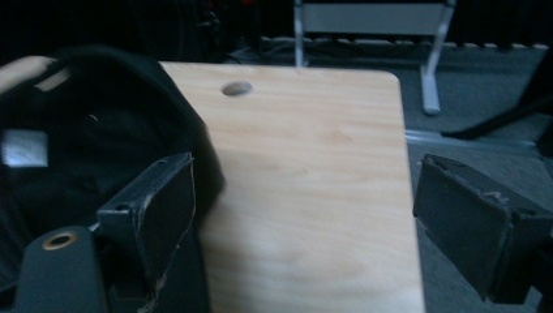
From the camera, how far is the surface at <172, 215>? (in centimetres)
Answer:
7.9 centimetres
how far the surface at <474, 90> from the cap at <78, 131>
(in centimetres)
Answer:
179.3 centimetres
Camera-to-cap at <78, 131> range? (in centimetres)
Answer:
27.1 centimetres
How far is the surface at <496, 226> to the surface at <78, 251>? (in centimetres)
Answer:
9.0 centimetres
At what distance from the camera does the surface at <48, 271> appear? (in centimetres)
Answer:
5.1 centimetres
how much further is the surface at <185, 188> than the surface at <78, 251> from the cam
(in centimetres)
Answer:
3.3 centimetres
